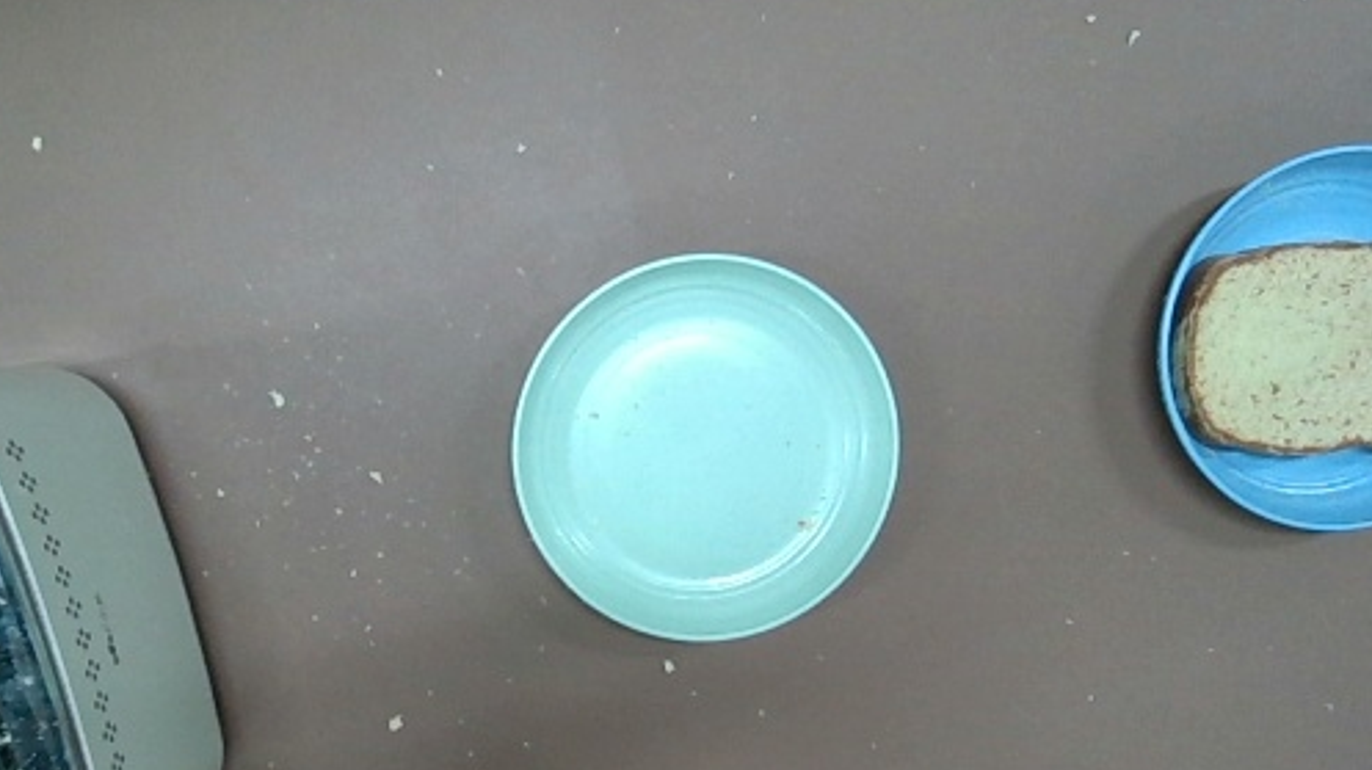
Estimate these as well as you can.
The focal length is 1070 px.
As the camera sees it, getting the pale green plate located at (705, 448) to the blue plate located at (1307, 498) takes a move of 32 cm right, 3 cm down and 0 cm back.
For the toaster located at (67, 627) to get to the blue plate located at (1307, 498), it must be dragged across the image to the right.
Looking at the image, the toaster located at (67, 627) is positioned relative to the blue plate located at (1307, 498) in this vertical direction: down.
